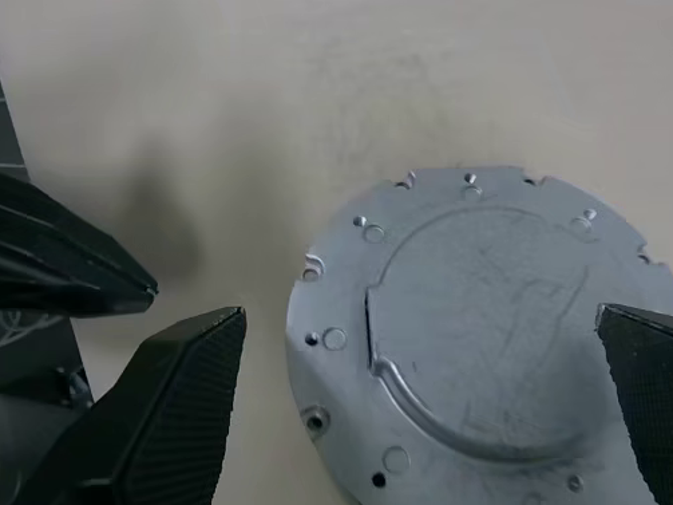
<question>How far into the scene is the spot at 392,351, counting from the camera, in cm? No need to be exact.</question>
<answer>It's 10 cm away.</answer>
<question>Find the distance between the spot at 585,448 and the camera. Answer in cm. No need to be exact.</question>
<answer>It's about 10 cm away.</answer>
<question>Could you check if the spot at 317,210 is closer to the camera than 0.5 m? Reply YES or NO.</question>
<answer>YES</answer>
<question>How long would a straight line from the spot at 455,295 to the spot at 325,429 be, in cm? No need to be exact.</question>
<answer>They're about 4 cm apart.</answer>
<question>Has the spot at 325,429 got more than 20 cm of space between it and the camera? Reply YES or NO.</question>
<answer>NO</answer>
